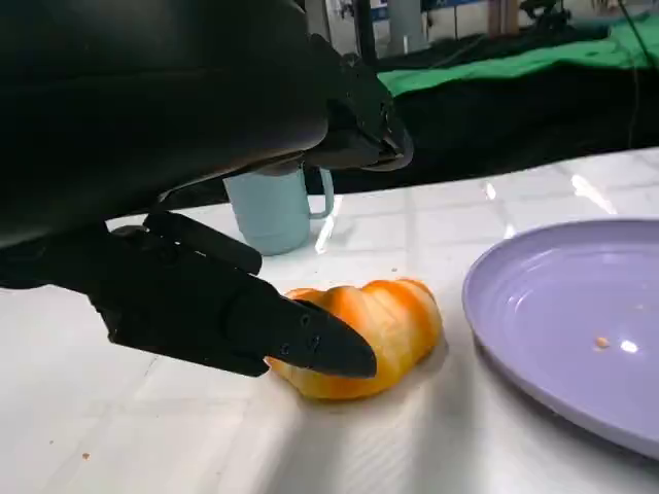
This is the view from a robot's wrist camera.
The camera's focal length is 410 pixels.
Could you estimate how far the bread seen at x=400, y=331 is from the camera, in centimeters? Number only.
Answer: 21.1
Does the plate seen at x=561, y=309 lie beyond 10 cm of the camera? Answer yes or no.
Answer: Yes
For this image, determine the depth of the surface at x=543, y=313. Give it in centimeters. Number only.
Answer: 23.9
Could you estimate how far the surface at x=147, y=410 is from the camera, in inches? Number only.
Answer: 9.2
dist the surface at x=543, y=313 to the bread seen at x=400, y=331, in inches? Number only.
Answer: 3.7
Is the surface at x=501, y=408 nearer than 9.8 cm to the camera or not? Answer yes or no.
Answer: No
